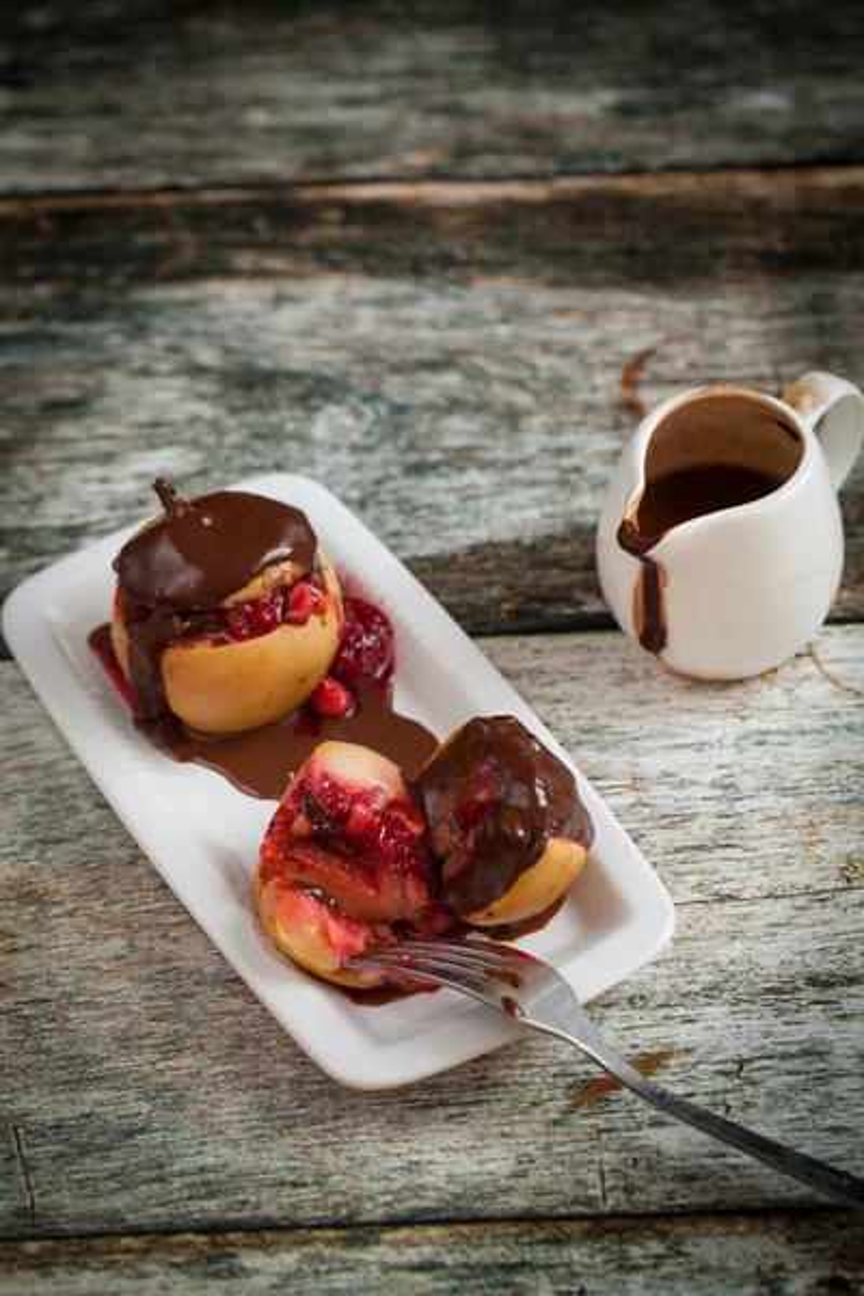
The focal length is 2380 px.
Does the width of the apple flesh seen at (344, 865) exceed 64 mm?
Answer:
no
What is the true length of the apple flesh seen at (344, 865), not its size in pixels?
Answer:
66 mm
Any idea how wide the baked apple seen at (223, 612) is?
Answer:
67 mm
Quick one: depth of the baked apple seen at (223, 612)?
Answer:
703 mm
